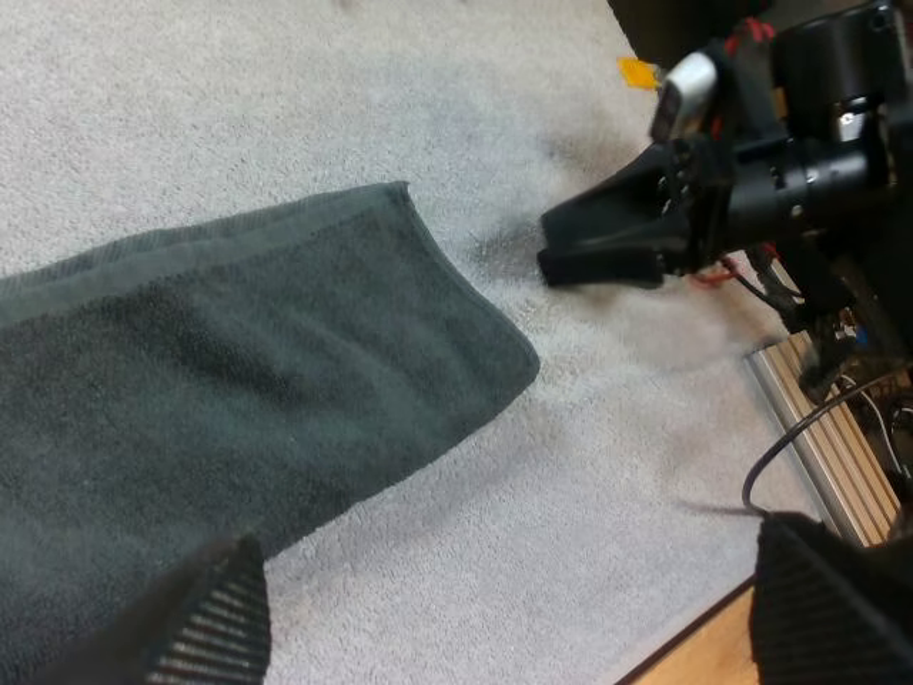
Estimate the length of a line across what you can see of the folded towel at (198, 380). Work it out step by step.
Actual size ~ 15.3 cm
Edges: (126, 238), (284, 549)
Size in pixels = sqrt((284 - 126)**2 + (549 - 238)**2) = 349 px
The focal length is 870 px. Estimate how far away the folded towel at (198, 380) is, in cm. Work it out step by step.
Depth = focal length * actual size / size in pixels = 870 * 15.3 / 349 = 38.1 cm
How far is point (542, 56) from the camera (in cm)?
65.6
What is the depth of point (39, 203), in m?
0.37
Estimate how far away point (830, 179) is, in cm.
43.3
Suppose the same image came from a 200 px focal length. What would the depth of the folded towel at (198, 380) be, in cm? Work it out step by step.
Depth = focal length * actual size / size in pixels = 200 * 15.3 / 349 = 8.8 cm
